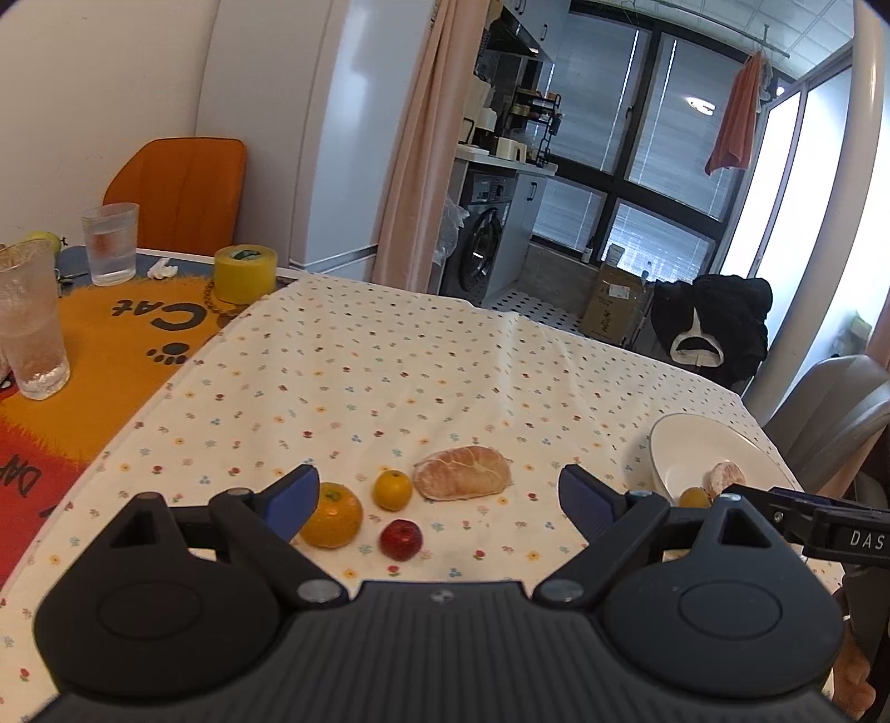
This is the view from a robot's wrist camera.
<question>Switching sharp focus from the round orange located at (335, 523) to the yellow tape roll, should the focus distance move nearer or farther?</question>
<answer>farther</answer>
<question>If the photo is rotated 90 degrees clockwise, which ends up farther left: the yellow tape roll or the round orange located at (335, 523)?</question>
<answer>the round orange</answer>
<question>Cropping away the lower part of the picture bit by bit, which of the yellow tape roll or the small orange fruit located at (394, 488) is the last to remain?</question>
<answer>the yellow tape roll</answer>
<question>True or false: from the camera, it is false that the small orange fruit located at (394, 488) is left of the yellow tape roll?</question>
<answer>true</answer>
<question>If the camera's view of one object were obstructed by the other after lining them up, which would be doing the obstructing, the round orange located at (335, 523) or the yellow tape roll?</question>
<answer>the round orange</answer>
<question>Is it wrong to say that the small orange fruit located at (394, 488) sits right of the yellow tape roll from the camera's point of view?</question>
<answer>no</answer>
